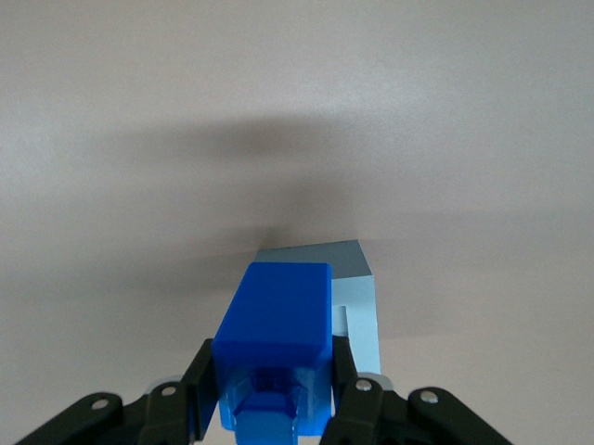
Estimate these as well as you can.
<question>Taking the surface at (71, 108) as the reference, how far behind it is the surface at (50, 336) in depth (m)? Answer in a sentence.</question>
<answer>The distance from the camera to the surface at (50, 336) minus the distance to the surface at (71, 108) comes out to 0.055 m.</answer>
<question>How far does the camera sit from the surface at (404, 265) (m)? Answer in a sentence.</question>
<answer>In this image, the depth of the surface at (404, 265) is roughly 0.320 m.</answer>
<question>Checking: how far is the surface at (499, 179) from my camera right now (m)? Answer in a sentence.</question>
<answer>The depth of the surface at (499, 179) is 0.299 m.</answer>
<question>Tell me how far it is between the surface at (71, 108) and the surface at (294, 289). (Unit: m) Answer in a sentence.</question>
<answer>The 3D distance between the surface at (71, 108) and the surface at (294, 289) comes to 0.256 m.</answer>
<question>Check: the surface at (49, 95) nearer than 0.5 m to camera?</question>
<answer>Yep</answer>
<question>The surface at (404, 265) from the surface at (49, 95), distance (m)? Reply in plain English.</question>
<answer>Straight-line distance, the surface at (404, 265) to the surface at (49, 95): 0.334 m.</answer>
<question>How far does the camera sit from the surface at (310, 324) (m)? Answer in a sentence.</question>
<answer>The picture puts the surface at (310, 324) at a depth of 0.149 m.</answer>
